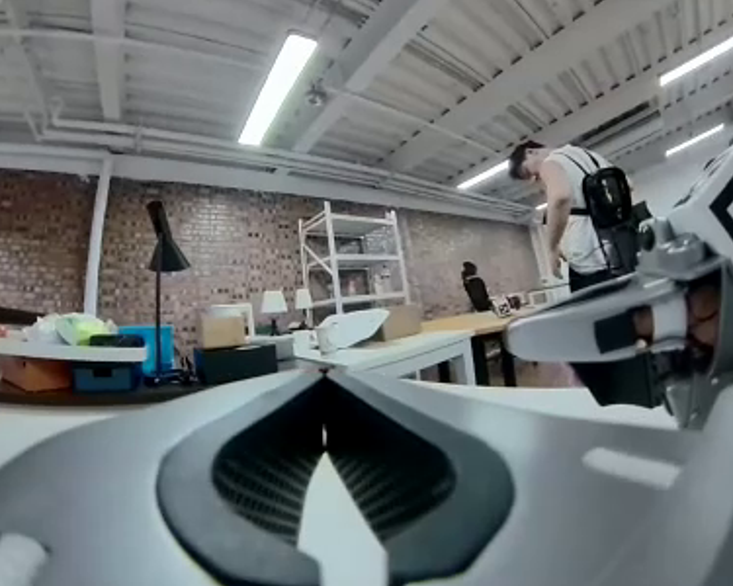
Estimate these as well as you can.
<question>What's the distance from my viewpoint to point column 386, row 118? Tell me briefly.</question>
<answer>About 3.01m from the camera.</answer>
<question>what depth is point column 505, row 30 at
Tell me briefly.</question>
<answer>I'd say 1.89m.</answer>
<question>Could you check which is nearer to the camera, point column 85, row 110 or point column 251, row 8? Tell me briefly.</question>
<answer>That would be point column 251, row 8.</answer>
